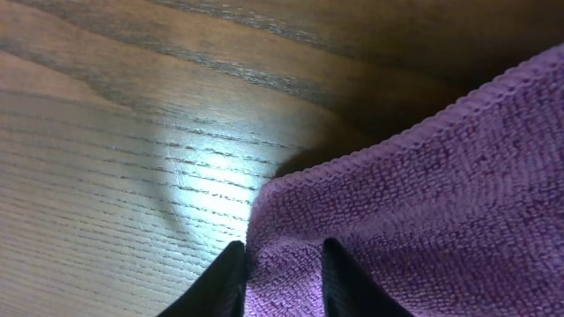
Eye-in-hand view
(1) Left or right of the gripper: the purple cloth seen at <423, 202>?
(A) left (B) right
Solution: B
